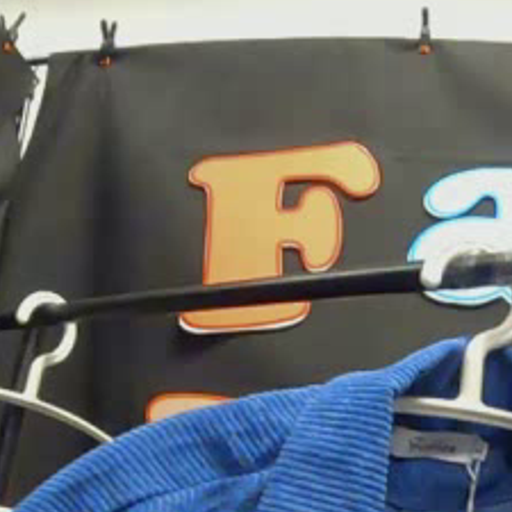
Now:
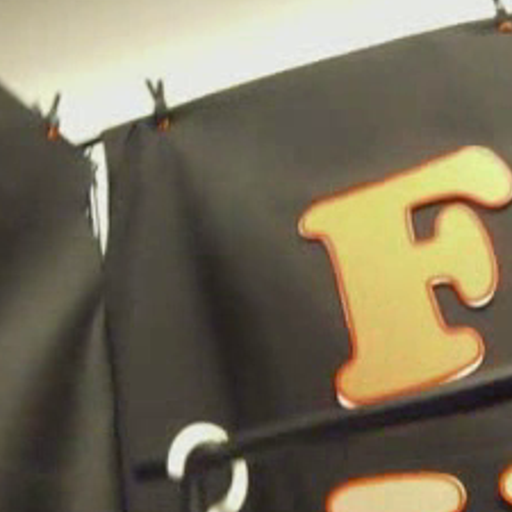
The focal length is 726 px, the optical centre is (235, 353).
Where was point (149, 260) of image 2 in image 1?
[57, 173]
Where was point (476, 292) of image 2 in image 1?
[316, 261]
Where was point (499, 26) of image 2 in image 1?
[418, 47]
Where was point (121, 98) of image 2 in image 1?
[75, 30]
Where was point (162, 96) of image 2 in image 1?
[112, 37]
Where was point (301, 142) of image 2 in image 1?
[216, 104]
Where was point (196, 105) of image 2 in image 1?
[138, 51]
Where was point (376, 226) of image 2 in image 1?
[252, 188]
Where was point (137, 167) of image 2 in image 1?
[71, 92]
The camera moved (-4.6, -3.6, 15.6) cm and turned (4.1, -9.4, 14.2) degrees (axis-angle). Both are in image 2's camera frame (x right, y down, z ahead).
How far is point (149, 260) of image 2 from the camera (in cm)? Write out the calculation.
Match in image 1: (57, 173)
Lens distortion: too large to triangulate
Depth ≈ 107.9 cm
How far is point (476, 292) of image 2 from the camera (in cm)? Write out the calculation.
Match in image 1: (316, 261)
Lens distortion: too large to triangulate
Depth ≈ 79.9 cm
